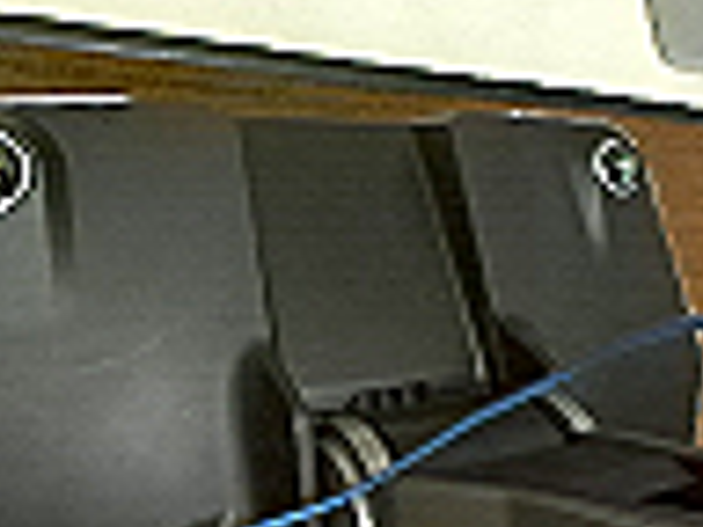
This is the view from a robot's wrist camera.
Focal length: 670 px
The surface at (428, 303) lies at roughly 0.56 meters from the camera.
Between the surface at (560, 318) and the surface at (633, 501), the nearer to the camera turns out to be the surface at (633, 501).
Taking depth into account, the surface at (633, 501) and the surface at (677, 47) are 0.97 meters apart.
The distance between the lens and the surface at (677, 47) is 1.05 meters.
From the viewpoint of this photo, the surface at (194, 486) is 0.41 meters away.
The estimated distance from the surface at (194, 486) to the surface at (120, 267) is 0.15 meters.
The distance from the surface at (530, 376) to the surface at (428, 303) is 0.10 meters.
